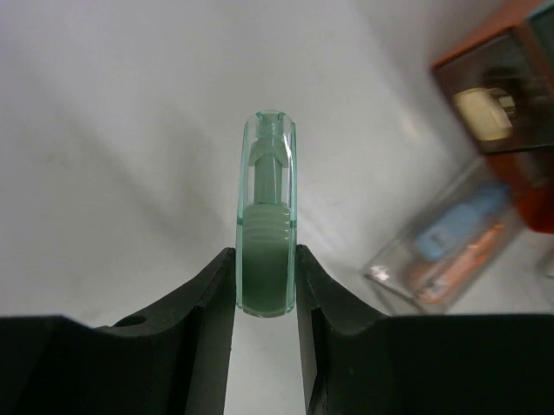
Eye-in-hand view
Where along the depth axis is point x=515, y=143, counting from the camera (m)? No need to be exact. 0.23
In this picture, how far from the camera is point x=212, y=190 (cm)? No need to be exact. 22
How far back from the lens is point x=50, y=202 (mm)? 196
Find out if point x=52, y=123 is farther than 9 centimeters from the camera yes
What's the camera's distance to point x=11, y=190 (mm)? 191
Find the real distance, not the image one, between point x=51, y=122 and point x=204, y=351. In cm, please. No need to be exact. 18
